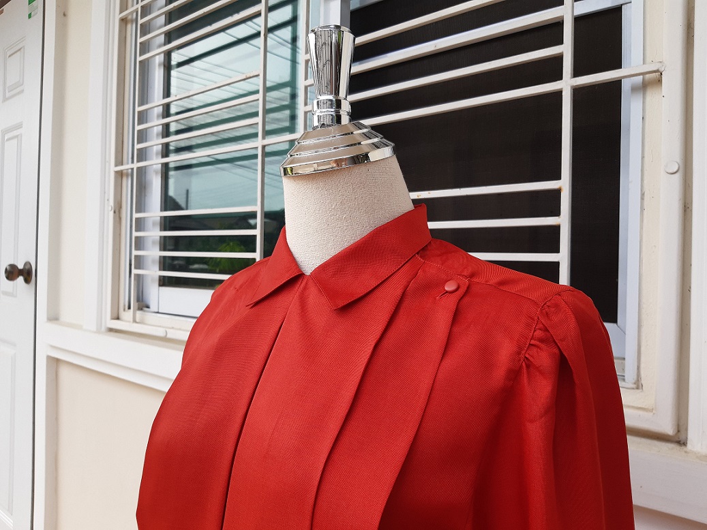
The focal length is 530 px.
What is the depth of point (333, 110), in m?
0.444
